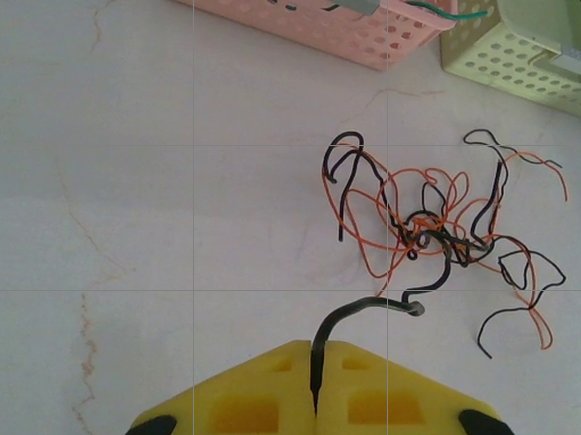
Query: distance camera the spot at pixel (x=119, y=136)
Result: Roughly 287 millimeters
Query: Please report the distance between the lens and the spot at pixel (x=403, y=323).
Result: Roughly 327 millimeters
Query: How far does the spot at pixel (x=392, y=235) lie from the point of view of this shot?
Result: Roughly 341 millimeters
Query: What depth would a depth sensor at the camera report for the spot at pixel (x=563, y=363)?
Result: Roughly 371 millimeters
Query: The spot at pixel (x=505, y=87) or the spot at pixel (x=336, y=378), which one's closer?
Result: The spot at pixel (x=336, y=378)
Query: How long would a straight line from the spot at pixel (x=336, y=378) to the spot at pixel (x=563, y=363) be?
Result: Roughly 383 millimeters
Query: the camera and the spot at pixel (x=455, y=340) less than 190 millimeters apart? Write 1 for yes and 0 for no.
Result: 0
